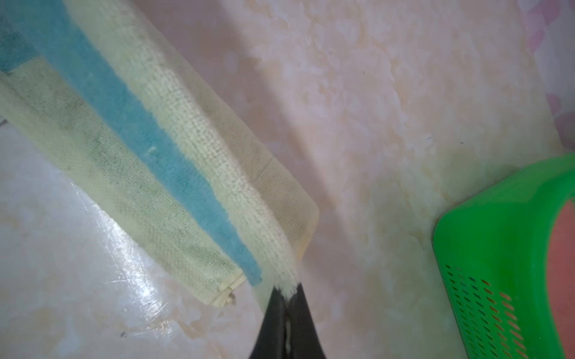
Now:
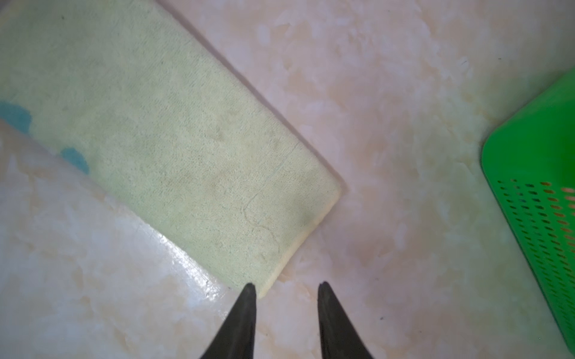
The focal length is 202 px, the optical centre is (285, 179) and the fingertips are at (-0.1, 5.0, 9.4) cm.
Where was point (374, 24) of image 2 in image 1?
[346, 81]
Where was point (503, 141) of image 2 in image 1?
[454, 225]
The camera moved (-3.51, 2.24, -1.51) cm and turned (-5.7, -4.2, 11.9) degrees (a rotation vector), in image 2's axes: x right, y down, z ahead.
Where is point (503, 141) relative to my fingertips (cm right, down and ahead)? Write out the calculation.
Match in image 1: (454, 225)
Lens distortion: small, but non-square pixels can throw off triangulation
Depth ≈ 19.7 cm
Right of the camera ≈ 21.3 cm
Down from the camera ≈ -3.5 cm
From the fingertips = (right, down, depth) - fingertips = (21.3, -3.5, 19.7) - (-0.1, 5.0, 9.4) = (21.4, -8.5, 10.3) cm
Between the fingers? no
